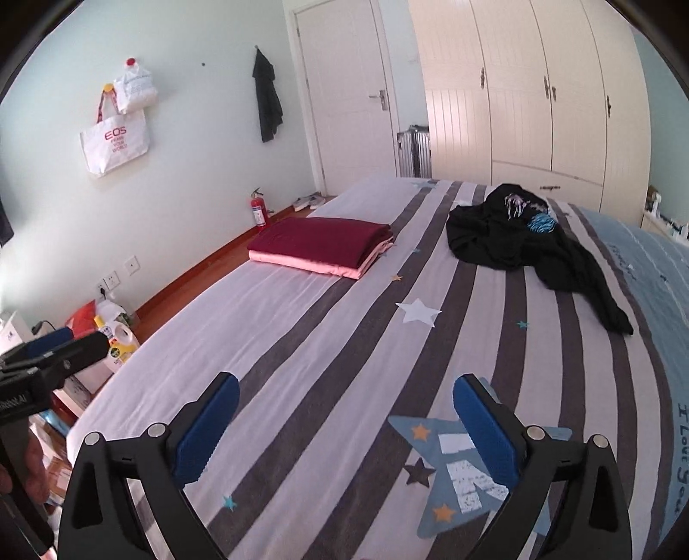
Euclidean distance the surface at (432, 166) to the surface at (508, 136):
2 ft
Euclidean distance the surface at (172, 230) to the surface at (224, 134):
3 ft
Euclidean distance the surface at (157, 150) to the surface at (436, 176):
6 ft
